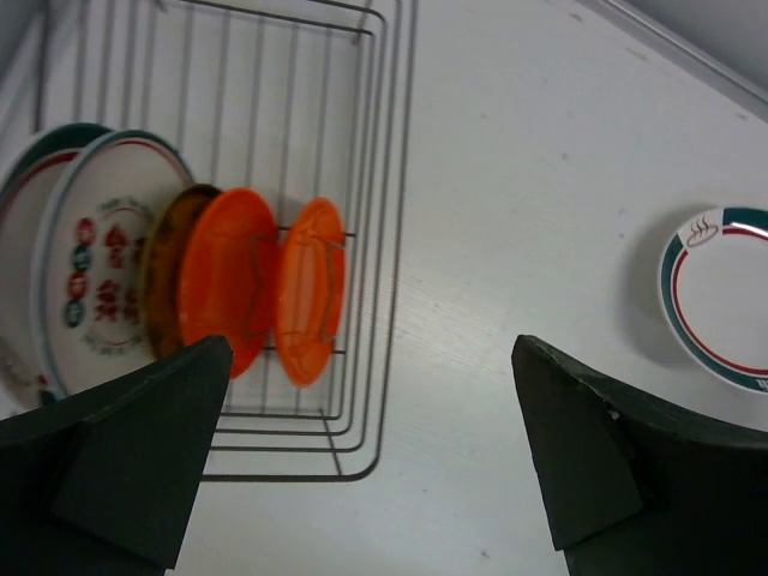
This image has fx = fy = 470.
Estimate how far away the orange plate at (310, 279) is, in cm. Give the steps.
Physical span ≈ 14.6 cm
Edges: (305, 386), (315, 200)
Apparent span = √((315 - 305)² + (386 - 200)²) = 186 px
Distance from the camera = focal length · physical span / apparent span = 470 · 14.6 / 186 = 36.9 cm
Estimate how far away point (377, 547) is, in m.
0.463
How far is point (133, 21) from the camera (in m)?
0.410
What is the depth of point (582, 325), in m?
0.503
